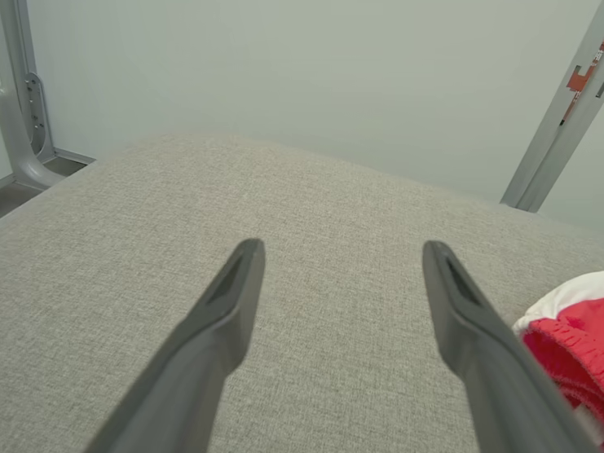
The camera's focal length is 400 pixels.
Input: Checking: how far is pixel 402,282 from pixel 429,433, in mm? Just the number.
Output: 108
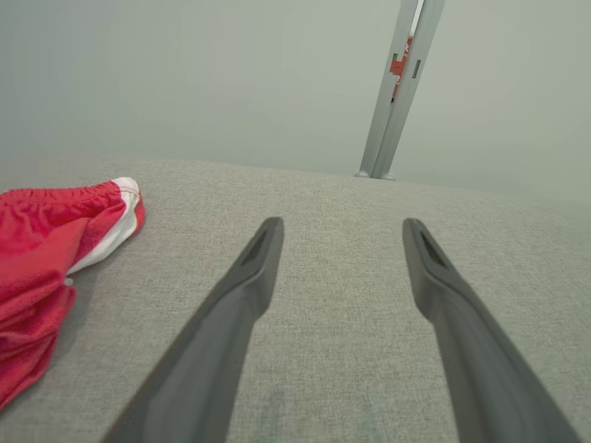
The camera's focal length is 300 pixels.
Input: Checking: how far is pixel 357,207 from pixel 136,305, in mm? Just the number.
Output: 212
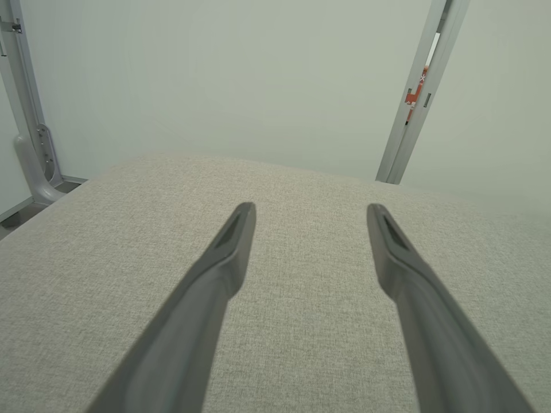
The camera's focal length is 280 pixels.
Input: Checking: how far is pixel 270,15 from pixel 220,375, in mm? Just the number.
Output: 700
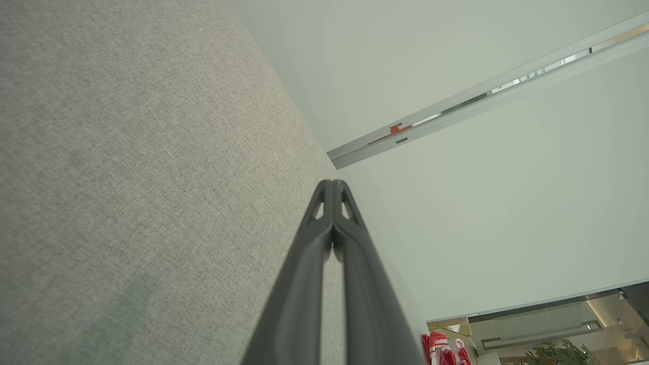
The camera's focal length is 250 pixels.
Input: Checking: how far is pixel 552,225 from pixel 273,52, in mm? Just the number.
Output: 1060
